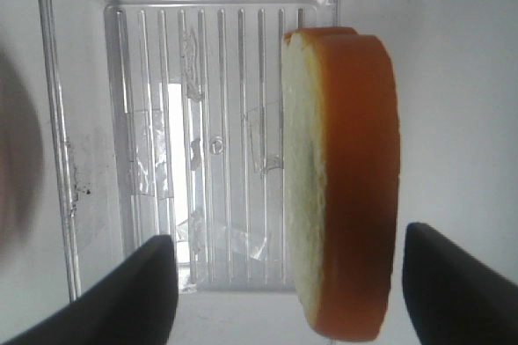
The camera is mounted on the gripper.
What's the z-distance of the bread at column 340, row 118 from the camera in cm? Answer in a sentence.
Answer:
The bread at column 340, row 118 has a depth from the camera of 11.4 centimetres.
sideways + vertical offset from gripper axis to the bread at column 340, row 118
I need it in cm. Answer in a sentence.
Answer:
To aim the arm at the bread at column 340, row 118, jog it 1.5 centimetres right and 3.8 centimetres up.
